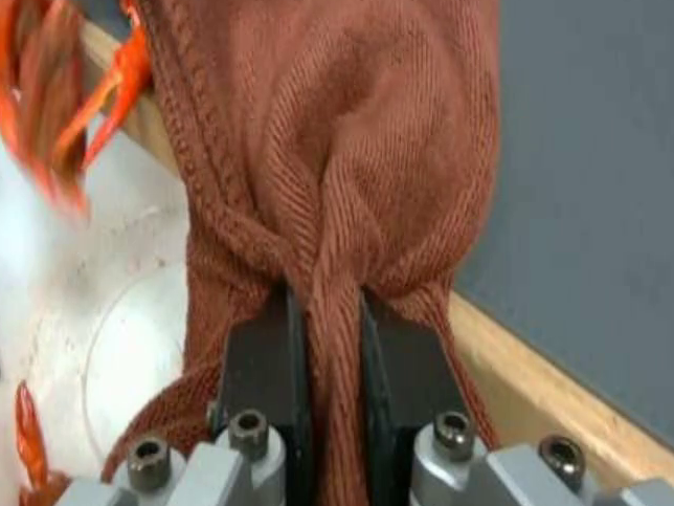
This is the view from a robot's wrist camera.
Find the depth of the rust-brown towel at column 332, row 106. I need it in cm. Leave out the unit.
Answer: 13.9
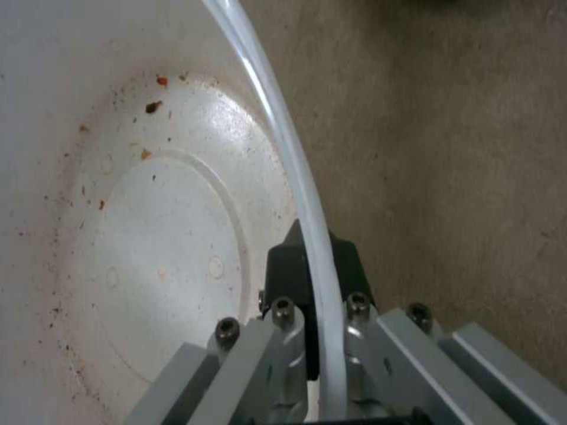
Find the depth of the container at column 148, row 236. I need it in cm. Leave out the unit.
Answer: 20.3
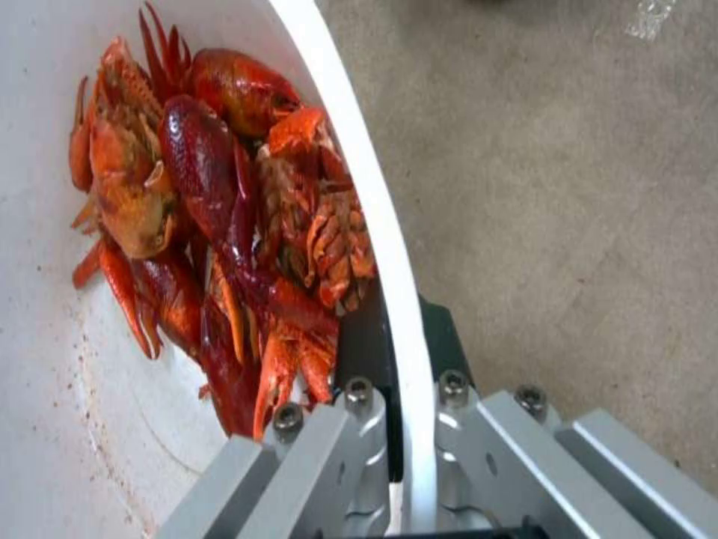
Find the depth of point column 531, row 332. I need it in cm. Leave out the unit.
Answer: 66.9
